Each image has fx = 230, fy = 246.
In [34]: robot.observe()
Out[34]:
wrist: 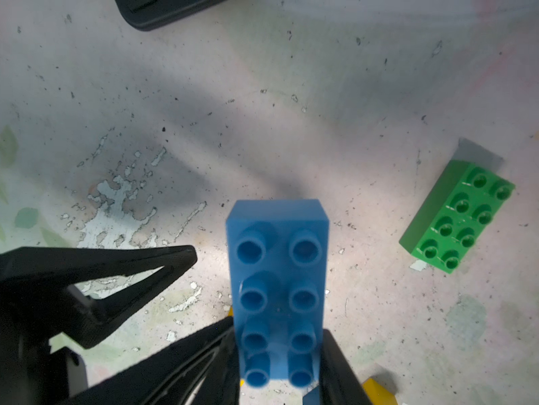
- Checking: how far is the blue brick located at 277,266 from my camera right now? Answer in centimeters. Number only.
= 7.8
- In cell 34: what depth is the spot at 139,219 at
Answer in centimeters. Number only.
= 18.4
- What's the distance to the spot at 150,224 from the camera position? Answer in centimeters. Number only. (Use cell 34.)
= 18.4
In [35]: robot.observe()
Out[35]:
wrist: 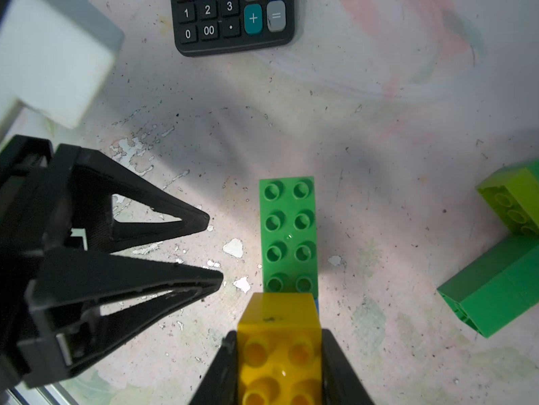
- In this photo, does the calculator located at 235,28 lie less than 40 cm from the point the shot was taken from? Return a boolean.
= True
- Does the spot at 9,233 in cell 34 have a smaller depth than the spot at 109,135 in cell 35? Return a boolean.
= True
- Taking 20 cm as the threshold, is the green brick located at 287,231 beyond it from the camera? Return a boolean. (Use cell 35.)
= False
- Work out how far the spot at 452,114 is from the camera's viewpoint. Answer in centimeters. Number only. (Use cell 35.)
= 20.9
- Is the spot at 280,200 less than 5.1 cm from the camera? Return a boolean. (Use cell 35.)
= False
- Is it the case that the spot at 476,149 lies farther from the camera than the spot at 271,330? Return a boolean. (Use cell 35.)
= True
